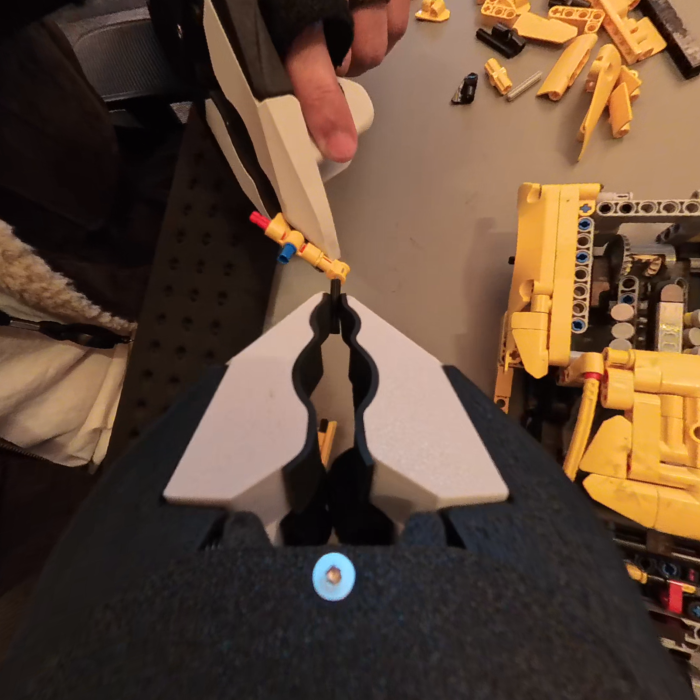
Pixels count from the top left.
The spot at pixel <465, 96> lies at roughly 22.7 centimetres from the camera.
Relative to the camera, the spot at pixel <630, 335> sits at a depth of 15.9 centimetres.
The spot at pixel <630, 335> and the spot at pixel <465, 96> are 18.2 centimetres apart.
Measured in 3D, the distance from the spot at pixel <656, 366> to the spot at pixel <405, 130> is 20.8 centimetres.
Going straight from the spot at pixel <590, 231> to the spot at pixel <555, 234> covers 1.6 centimetres.
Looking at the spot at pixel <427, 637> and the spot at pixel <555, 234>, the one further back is the spot at pixel <555, 234>.
